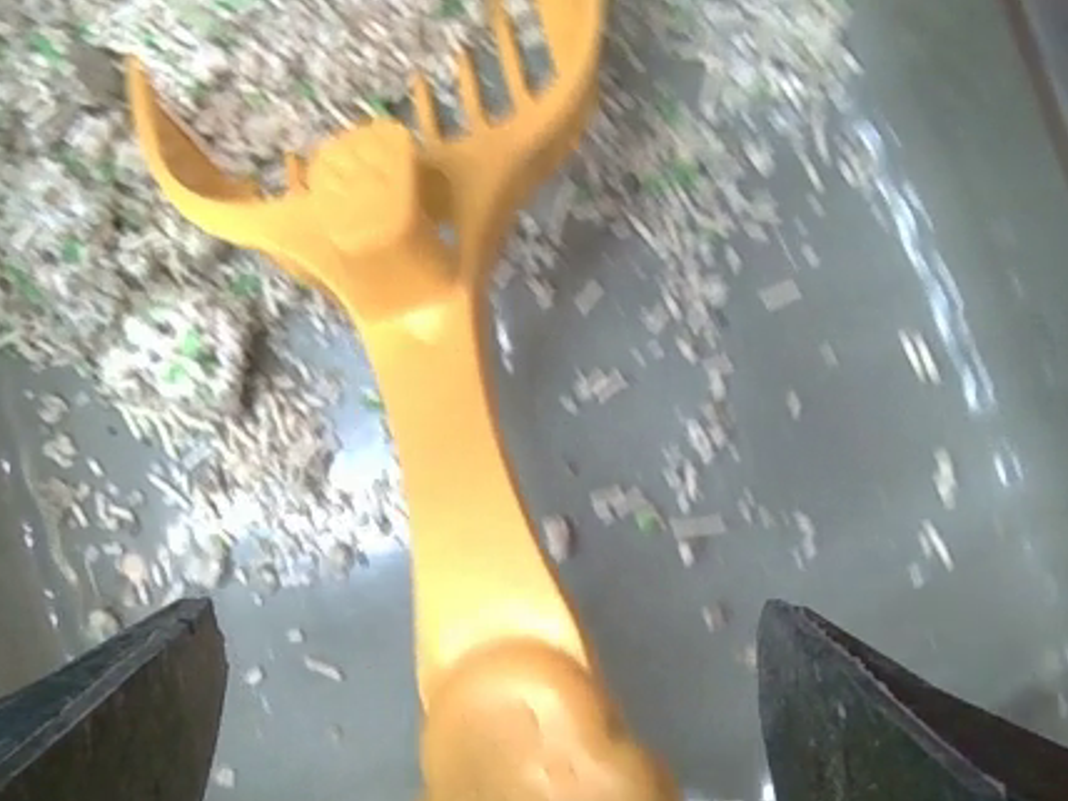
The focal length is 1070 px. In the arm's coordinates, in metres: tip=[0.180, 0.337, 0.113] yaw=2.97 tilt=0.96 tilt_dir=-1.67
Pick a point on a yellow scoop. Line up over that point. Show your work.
Yellow scoop: at (465, 485)
Spot straight below the gripper: (470, 625)
Offset right in the picture ~ -0.001 m
Offset up in the picture ~ 0.023 m
Picture right, in the arm's axes = (cos(yaw), sin(yaw)) = (cos(2.97), sin(2.97)) = (-0.985, 0.171)
Picture up, in the arm's axes = (-sin(yaw), cos(yaw)) = (-0.171, -0.985)
Move = offset right * picture right + offset up * picture up = -0.001 * (-0.985, 0.171) + 0.023 * (-0.171, -0.985) = (-0.003, -0.023) m
Target = tip + move = (0.180, 0.337) + (-0.003, -0.023) = (0.177, 0.314) m
Length of the move = sqrt((-0.003)**2 + (-0.023)**2) = 0.023 m
Lined up already (within 0.02 m)? 0.023 >= 0.02, so no
